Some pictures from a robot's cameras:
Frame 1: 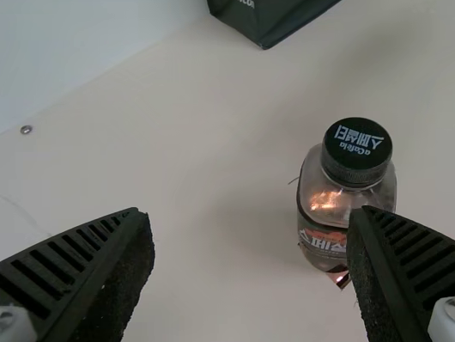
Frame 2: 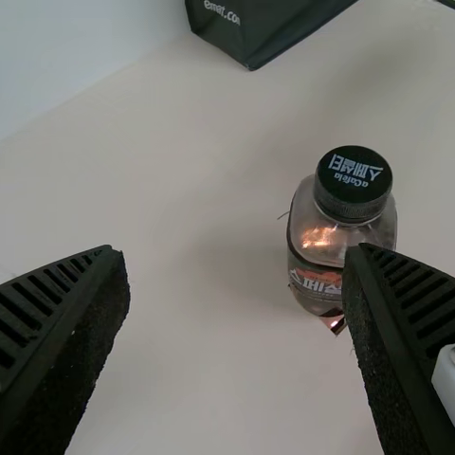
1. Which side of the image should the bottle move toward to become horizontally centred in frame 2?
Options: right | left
left
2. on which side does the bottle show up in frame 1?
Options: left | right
right
